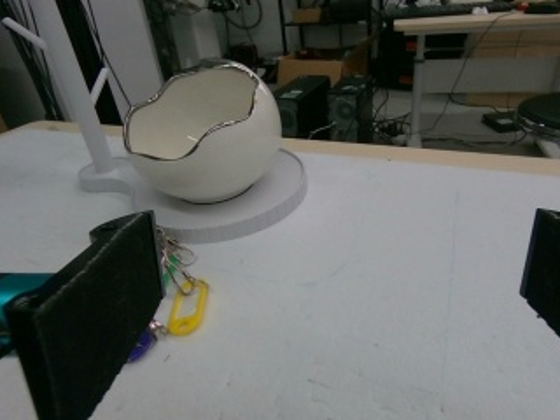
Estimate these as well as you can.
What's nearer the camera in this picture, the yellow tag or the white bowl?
The yellow tag
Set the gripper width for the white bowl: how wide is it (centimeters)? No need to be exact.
Roughly 12 centimetres
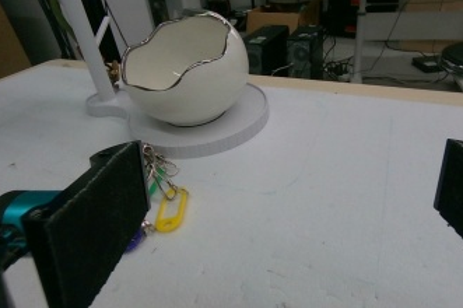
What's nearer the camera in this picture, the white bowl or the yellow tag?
The yellow tag
